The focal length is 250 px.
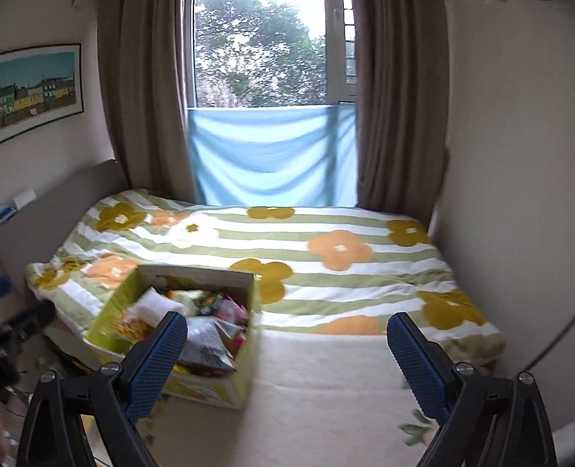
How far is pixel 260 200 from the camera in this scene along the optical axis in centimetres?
173.2

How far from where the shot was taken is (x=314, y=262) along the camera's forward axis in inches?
40.79

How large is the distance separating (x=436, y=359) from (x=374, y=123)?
1.438 m

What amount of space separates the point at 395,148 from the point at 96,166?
189.8 cm

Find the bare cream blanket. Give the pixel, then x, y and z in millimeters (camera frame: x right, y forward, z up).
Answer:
(318,417), at (54, 352, -317)

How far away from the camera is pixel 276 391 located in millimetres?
401

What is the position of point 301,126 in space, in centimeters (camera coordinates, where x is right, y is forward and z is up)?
(9.1, 149.5, 67.2)

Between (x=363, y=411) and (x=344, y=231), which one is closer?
(x=363, y=411)

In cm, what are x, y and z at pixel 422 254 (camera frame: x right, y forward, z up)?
(61.2, 102.9, -8.8)

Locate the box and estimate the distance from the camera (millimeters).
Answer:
(218, 392), 320 millimeters

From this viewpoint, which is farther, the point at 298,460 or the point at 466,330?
the point at 466,330

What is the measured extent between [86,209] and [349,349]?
1579 mm

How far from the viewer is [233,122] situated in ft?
4.922

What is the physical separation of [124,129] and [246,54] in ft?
3.135

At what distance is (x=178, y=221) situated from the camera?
1.327 meters

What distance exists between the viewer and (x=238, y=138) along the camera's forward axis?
1553mm

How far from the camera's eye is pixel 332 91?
1.365m

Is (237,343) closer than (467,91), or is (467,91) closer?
(237,343)

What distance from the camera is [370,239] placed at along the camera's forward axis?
1.166 m
